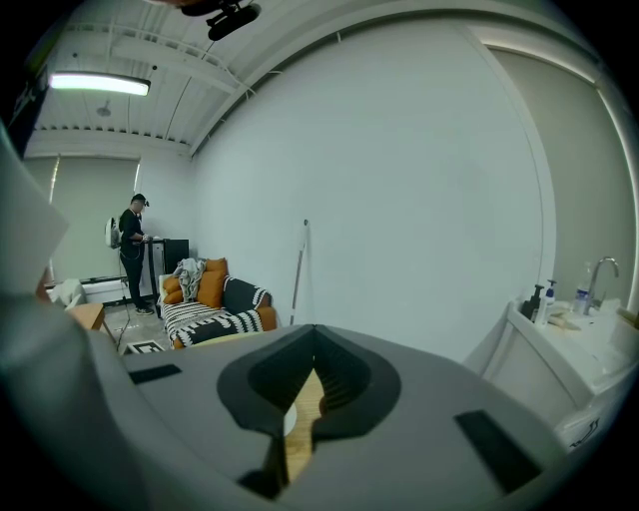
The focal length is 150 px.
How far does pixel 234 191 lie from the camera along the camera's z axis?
1.245 meters

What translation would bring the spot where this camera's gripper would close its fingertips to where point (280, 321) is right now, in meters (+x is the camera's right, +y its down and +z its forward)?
(-0.278, 0.437, 0.914)

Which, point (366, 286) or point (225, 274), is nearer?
point (366, 286)

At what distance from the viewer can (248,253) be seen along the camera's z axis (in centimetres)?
116.0

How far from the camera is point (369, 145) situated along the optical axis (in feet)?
1.959

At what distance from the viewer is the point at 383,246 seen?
2.013 feet

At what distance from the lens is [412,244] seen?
0.548 meters

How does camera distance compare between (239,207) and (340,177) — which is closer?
(340,177)

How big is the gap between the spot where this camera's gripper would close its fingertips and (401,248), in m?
0.584

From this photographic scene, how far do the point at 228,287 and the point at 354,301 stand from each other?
1.146 m

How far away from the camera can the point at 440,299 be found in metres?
0.496

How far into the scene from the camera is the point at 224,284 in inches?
50.71

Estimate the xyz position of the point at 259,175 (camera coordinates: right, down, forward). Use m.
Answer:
(-0.458, -0.598, 1.028)

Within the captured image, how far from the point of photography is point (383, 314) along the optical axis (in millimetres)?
628

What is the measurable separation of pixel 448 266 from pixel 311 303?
70.2 cm

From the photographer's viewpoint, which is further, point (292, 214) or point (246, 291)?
point (246, 291)

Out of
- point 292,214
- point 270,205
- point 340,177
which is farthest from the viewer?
point 270,205

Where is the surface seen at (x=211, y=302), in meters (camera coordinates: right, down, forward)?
(-0.985, 0.446, 1.170)

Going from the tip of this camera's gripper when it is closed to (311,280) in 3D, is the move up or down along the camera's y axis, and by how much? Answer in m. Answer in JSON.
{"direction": "down", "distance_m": 0.098}

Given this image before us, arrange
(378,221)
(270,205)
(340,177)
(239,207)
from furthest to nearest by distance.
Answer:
1. (239,207)
2. (270,205)
3. (340,177)
4. (378,221)

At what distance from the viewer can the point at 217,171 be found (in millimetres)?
1479

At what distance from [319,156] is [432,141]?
0.561 m

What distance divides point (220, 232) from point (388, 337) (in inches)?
68.50

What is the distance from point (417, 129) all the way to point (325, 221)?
2.002 feet

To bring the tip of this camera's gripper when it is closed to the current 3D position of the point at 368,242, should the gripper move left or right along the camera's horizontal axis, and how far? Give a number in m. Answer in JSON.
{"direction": "right", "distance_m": 0.224}

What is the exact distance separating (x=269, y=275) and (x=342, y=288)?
0.562 metres

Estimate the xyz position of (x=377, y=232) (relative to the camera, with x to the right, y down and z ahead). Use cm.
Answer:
(25.0, -9.4, 62.3)
